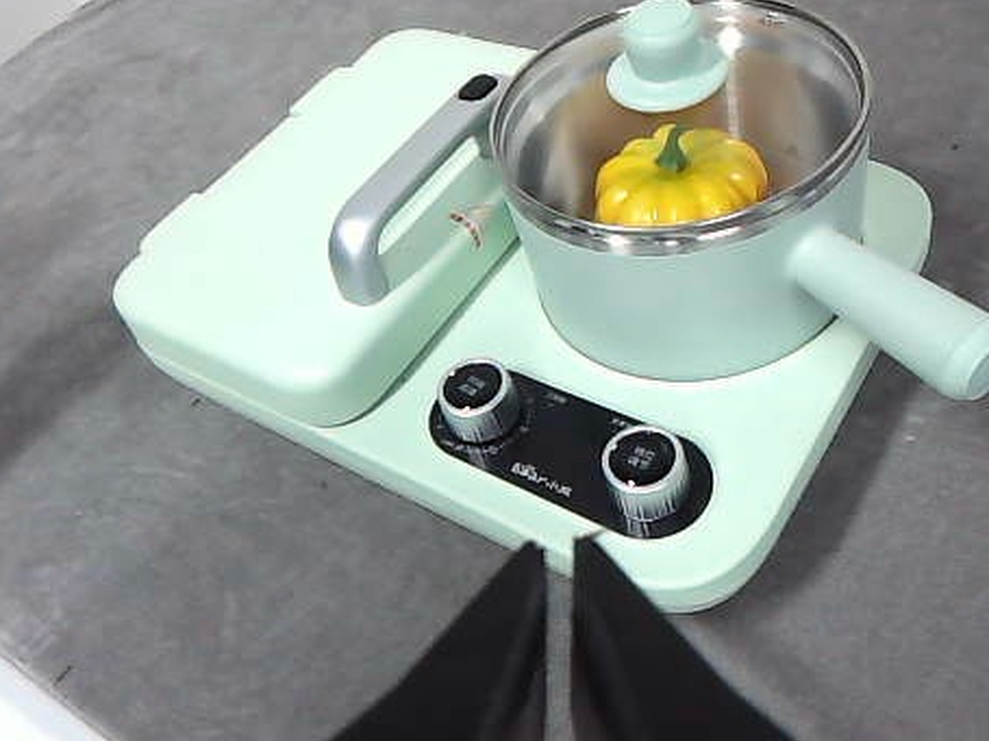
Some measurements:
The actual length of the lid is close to 15.3 cm.
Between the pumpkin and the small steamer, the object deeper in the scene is the pumpkin.
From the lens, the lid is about 39.1 cm away.
